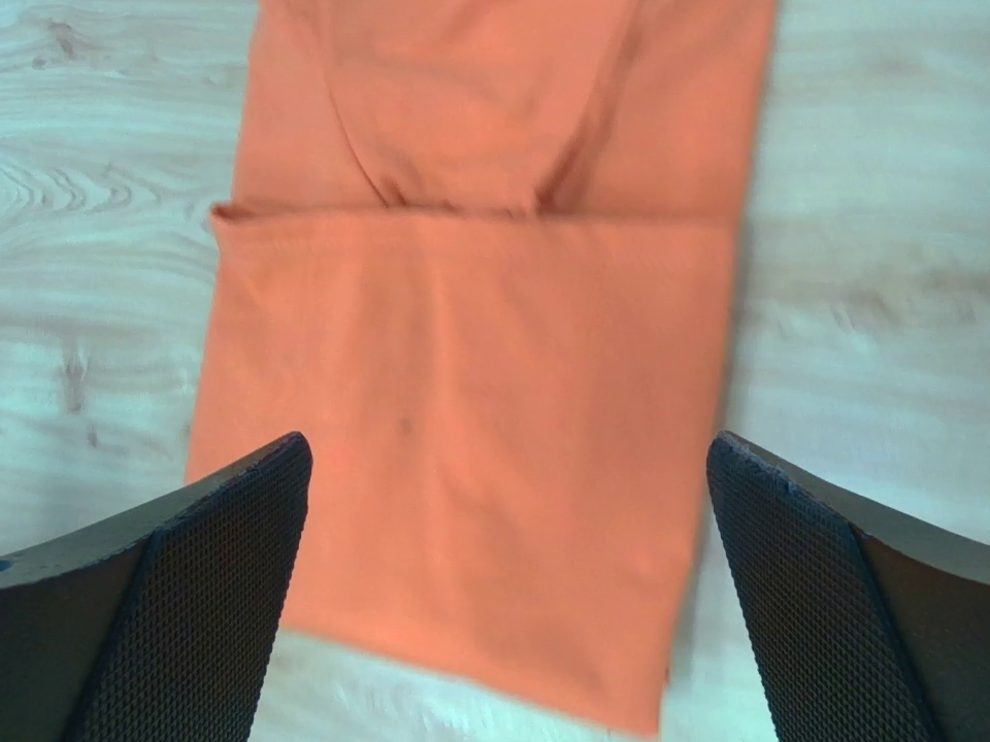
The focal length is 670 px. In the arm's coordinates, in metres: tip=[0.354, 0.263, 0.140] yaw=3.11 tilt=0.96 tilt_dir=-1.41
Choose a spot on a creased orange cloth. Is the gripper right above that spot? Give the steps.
Creased orange cloth: at (475, 223)
Going straight down, the gripper lands at: (599, 428)
Error right in the image ≈ -0.052 m
Error up in the image ≈ 0.087 m
Image right, in the arm's axes = (cos(yaw), sin(yaw)) = (cos(3.11), sin(3.11)) = (-1.000, 0.032)
Image up, in the arm's axes = (-sin(yaw), cos(yaw)) = (-0.032, -1.000)
Move = error right × image right + error up × image up = -0.052 × (-1.000, 0.032) + 0.087 × (-0.032, -1.000) = (0.049, -0.089) m
New position = tip + move = (0.354, 0.263) + (0.049, -0.089) = (0.403, 0.174) m
Distance to move = √(0.049² + (-0.089)²) = 0.102 m
Lined up (within 0.02 m)? 0.102 ≥ 0.02, so no
